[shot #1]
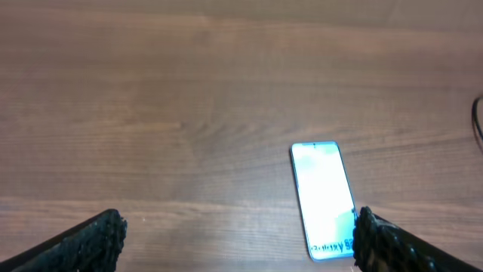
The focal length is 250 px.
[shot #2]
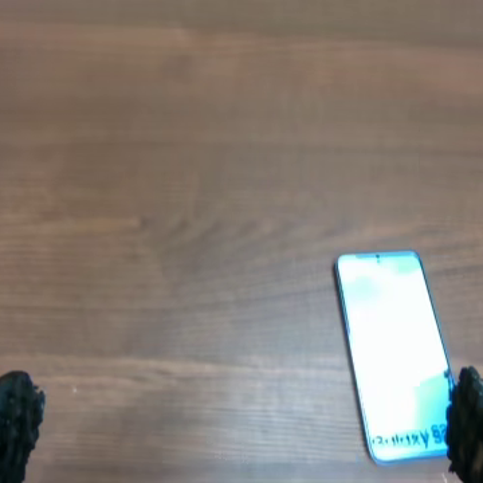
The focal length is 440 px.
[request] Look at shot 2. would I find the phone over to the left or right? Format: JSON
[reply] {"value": "right"}
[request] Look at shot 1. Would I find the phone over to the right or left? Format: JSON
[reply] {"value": "right"}
